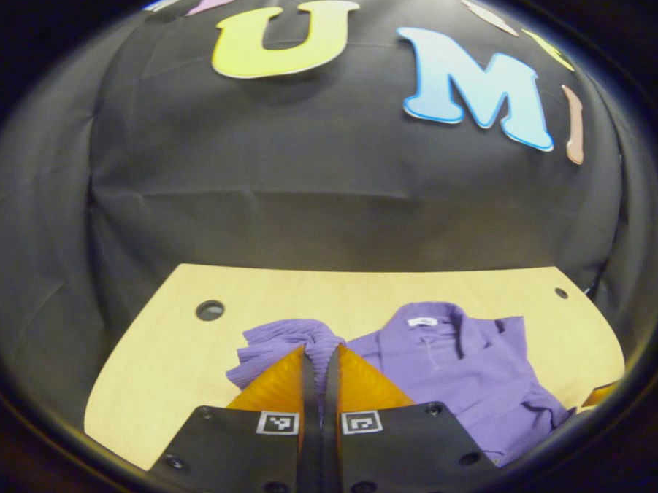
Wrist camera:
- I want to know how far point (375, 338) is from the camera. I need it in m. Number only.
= 0.345
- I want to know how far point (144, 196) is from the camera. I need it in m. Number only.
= 0.480
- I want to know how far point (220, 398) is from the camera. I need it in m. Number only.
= 0.231
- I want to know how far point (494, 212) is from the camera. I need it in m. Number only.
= 0.473
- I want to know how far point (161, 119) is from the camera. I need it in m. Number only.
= 0.388
